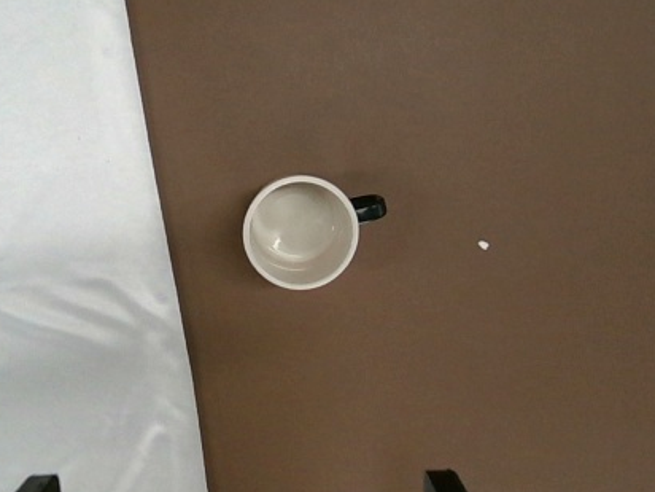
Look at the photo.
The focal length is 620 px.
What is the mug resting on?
A brown surface.

depth of the white mug at (301,231)
I need it in inches. Tell me briefly.
Depth: 23.0 in.

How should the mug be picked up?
Gently, by the handle or rim.

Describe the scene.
A mug with a pale interior and a dark handle sits on a plain brown surface, seen from above. A tiny white bit lies to its right, and shiny white fabric covers the left side. Two dark gripper tips show at the bottom edge.

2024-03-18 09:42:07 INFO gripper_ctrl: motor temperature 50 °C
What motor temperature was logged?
50 °C

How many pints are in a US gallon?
There are 8 pints in a US gallon.

How long would a straight line from pixel (178,281) to the white mug at (301,231) be? I need it in inches. Tell me briefly.
roughly 5.0 in

